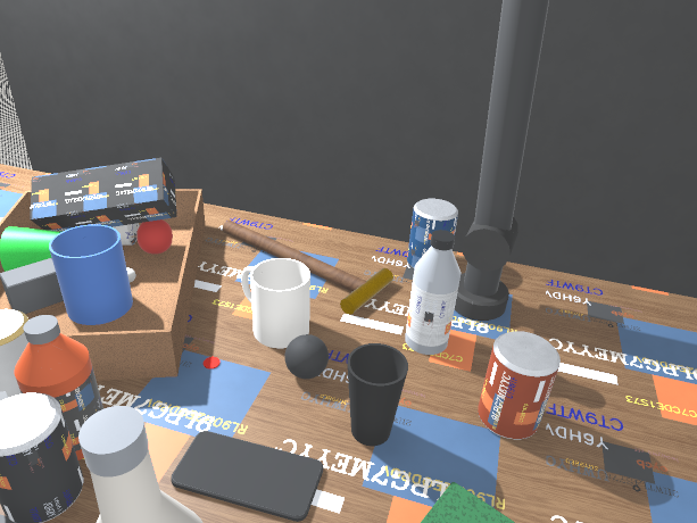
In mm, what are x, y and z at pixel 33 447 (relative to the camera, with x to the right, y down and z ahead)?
(-279, 165, 495)

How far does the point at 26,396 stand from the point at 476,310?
58.7 cm

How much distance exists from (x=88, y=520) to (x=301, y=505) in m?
0.210

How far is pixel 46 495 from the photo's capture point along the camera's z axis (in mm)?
528

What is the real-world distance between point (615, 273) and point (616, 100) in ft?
1.144

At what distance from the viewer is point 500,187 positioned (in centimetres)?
74.8

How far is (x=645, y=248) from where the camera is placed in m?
1.074

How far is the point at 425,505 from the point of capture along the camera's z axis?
583mm

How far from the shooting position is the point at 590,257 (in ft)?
3.659

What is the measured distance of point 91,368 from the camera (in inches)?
23.12

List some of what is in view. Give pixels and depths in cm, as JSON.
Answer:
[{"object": "ball", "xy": [306, 356], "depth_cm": 69.4}, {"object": "mug", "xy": [92, 276], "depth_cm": 75.2}, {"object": "can", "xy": [517, 384], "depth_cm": 61.3}]

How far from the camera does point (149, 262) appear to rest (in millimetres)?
933

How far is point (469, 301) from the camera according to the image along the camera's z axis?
83.5 centimetres

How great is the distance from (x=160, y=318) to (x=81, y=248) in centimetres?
15.6

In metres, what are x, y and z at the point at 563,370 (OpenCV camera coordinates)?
(0.295, 0.149, 0.767)
